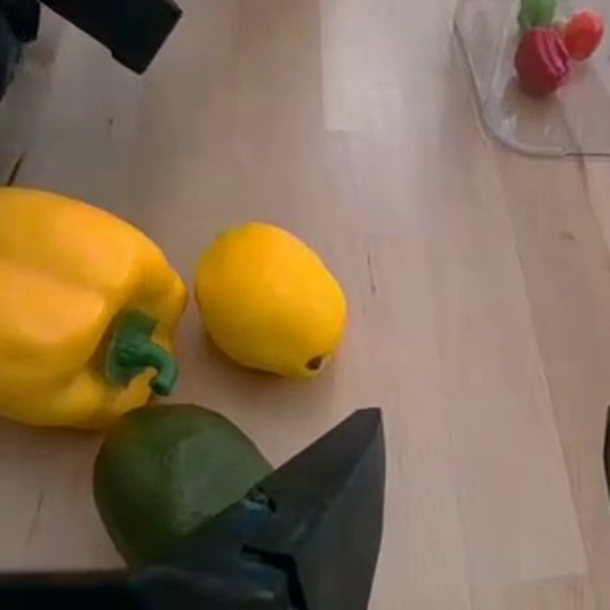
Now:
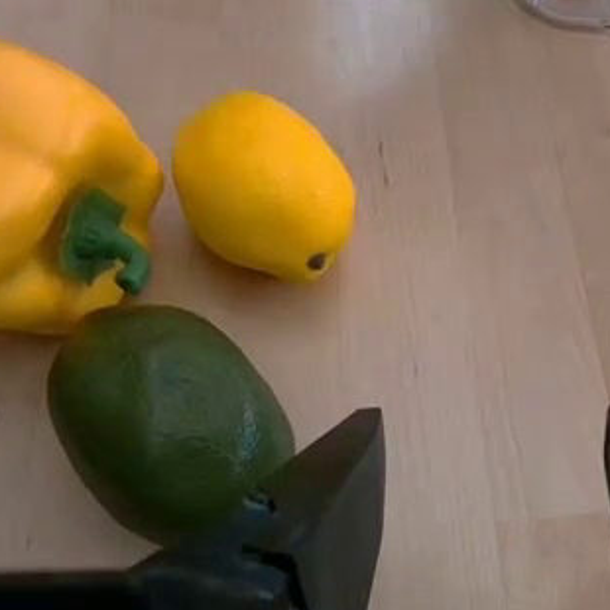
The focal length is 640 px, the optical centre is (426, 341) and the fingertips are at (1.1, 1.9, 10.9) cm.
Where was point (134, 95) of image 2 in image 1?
[165, 230]
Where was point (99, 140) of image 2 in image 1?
[140, 271]
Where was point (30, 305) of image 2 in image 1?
[78, 406]
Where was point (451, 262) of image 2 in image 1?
[430, 359]
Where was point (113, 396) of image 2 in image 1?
[148, 481]
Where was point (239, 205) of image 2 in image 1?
[249, 318]
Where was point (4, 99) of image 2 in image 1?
[69, 244]
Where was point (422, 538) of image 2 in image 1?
[406, 605]
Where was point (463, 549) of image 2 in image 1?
out of view
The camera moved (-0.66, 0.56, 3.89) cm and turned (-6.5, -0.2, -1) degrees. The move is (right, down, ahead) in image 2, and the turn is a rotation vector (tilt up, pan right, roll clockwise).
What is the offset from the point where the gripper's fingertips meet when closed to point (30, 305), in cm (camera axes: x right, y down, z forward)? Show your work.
In image 1: (78, 406)
Lens distortion: small
Without the rotation = (78, 406) rotated by (6.5, 0.2, 1) degrees = (82, 327)
Shift in x = 82 − 30 = 52 px
Pixels from centre = 82 − 426 = -344 px
Depth = (focal length × move right − pixels from centre × move ahead) ÷ shift = (640 × (-0.66) − (-344) × 3.89) ÷ 52 = (-422.4 − (-1338.16)) ÷ 52 = 915.76 ÷ 52 = 17.6 cm
Right of the camera = (x − centre x) × depth ÷ focal length = (30 − 426) × 17.6 ÷ 640 = -10.9 cm
Down from the camera = (y − centre y) × depth ÷ focal length = (305 − 341) × 17.6 ÷ 640 = -1.0 cm
Offset = (right, down, depth) − fingertips = (-10.9, -1.0, 17.6) − (1.1, 1.9, 10.9) = (-12.0, -2.9, 6.7) cm
Between the fingers? no
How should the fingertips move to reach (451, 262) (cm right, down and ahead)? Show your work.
In image 1: (430, 359)
Lens distortion: small
Without the rotation = (430, 359) rotated by (6.5, 0.2, 1) degrees = (433, 286)
Shift in y = 286 − 262 = 24 px
Pixels from centre = 286 − 341 = -55 px
Depth = (focal length × move down − pixels from centre × move ahead) ÷ shift = (640 × 0.56 − (-55) × 3.89) ÷ 24 = (358.4 − (-213.95)) ÷ 24 = 572.35 ÷ 24 = 23.8 cm
Right of the camera = (x − centre x) × depth ÷ focal length = (451 − 426) × 23.8 ÷ 640 = 0.9 cm
Down from the camera = (y − centre y) × depth ÷ focal length = (262 − 341) × 23.8 ÷ 640 = -2.9 cm
Offset = (right, down, depth) − fingertips = (0.9, -2.9, 23.8) − (1.1, 1.9, 10.9) = (-0.2, -4.8, 12.9) cm
Between the fingers? no
